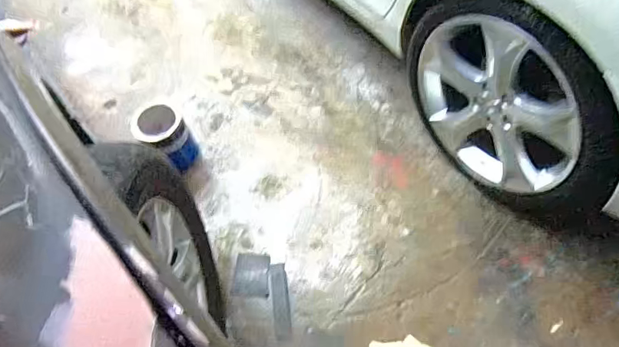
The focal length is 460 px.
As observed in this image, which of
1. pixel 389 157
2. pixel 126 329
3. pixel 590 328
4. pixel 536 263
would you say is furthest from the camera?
pixel 389 157

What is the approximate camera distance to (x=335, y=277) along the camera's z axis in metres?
1.437

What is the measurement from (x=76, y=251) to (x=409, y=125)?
141.7 centimetres

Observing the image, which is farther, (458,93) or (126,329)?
(458,93)

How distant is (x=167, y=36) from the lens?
2119mm

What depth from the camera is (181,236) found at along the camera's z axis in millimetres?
1217

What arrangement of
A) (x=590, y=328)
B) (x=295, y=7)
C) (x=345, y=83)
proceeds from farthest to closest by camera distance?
(x=295, y=7), (x=345, y=83), (x=590, y=328)

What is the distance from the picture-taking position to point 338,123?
5.797 ft

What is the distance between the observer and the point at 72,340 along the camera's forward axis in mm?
444

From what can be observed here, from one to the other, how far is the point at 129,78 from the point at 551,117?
5.161 ft

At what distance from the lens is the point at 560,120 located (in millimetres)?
1181

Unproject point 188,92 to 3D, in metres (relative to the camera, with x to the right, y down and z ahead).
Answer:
(-0.487, -0.324, 1.861)

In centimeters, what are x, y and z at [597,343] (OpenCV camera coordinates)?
(81.4, 48.1, 129.2)

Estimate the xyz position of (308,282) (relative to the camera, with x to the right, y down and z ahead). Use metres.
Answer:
(-0.004, 0.339, 1.429)

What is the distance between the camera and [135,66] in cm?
198.2

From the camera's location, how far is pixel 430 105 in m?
1.534

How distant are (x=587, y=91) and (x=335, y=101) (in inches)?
36.52

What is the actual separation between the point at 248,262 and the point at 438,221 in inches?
24.67

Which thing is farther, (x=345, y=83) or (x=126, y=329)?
(x=345, y=83)

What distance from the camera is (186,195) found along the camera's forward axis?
4.145 ft

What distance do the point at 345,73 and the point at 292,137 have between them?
37.2 cm

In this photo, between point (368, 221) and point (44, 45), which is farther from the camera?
point (44, 45)

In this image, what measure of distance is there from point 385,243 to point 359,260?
103mm
